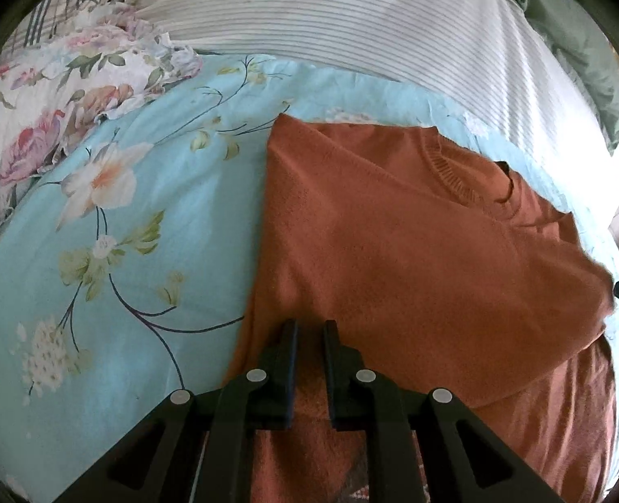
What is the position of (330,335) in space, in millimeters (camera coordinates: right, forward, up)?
(9, 103, -36)

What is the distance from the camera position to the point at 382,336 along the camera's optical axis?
0.12m

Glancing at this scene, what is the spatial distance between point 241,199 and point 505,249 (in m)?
0.23

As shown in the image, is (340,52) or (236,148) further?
(340,52)

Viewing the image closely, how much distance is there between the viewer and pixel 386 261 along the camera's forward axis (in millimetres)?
147

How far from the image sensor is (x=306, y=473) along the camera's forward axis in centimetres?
8.5

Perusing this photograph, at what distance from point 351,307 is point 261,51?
38.3 centimetres

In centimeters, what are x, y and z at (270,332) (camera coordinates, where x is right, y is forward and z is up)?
(-1.9, 11.5, -3.8)

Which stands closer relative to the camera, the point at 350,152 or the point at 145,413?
the point at 145,413

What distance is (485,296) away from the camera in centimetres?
14.5

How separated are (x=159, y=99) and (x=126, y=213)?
17.7 centimetres

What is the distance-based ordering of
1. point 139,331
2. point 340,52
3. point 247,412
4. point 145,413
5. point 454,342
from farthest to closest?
point 340,52
point 454,342
point 139,331
point 145,413
point 247,412

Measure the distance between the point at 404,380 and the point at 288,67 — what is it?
36.9 centimetres

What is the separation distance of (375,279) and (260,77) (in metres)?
0.28

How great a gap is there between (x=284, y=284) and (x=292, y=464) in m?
0.09

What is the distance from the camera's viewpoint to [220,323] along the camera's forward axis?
11.8 cm

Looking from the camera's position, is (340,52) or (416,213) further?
(340,52)

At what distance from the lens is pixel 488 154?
275mm

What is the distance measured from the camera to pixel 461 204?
193 mm

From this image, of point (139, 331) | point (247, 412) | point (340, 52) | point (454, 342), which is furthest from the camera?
point (340, 52)

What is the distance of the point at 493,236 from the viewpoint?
0.18 metres

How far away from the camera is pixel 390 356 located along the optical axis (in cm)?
11.8

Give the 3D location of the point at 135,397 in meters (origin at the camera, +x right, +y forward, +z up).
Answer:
(-0.086, 0.086, -0.070)
